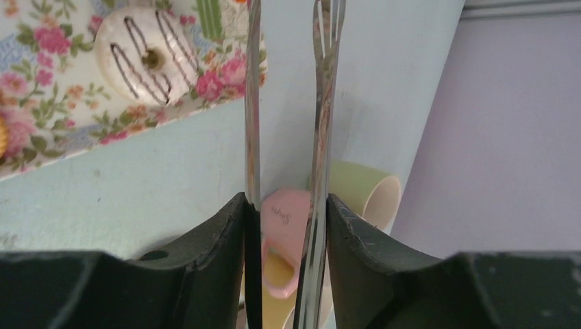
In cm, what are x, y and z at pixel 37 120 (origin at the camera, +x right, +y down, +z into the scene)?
(-17.2, -3.0, 19.7)

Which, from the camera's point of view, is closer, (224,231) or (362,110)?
(224,231)

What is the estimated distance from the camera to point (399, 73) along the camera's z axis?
1.577 feet

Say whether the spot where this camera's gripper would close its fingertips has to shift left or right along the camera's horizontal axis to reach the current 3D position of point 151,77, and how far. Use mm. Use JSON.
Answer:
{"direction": "left", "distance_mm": 99}

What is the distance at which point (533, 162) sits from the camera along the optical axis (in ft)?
1.68

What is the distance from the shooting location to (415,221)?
65.6 centimetres

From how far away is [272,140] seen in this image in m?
0.34

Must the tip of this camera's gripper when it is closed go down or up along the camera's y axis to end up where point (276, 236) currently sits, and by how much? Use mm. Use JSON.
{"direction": "down", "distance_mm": 60}

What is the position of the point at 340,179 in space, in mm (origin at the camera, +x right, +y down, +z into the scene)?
(58, 18, 362)

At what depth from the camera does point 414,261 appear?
6.9 centimetres

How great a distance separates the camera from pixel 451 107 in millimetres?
611

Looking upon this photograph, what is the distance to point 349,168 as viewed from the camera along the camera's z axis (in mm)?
372

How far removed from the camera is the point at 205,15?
0.25m

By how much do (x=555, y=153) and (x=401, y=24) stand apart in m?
0.34

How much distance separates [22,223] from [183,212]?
119 millimetres

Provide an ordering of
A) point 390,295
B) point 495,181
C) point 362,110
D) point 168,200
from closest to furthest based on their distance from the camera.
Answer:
point 390,295
point 168,200
point 362,110
point 495,181

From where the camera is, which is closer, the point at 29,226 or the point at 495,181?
the point at 29,226

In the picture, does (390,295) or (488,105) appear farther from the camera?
(488,105)

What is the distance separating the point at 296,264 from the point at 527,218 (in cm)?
46.7

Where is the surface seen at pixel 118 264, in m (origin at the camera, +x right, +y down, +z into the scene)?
(-0.024, 0.013, 0.040)

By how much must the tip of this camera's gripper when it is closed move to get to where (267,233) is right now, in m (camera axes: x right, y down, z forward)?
(-0.026, 0.059, 0.182)

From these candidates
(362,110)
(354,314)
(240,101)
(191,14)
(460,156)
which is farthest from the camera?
(460,156)

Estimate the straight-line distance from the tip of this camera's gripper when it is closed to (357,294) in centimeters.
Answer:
7.2

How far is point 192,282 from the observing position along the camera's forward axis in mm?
64

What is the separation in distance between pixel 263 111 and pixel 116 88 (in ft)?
0.49

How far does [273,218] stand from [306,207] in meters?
0.04

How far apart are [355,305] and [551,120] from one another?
598mm
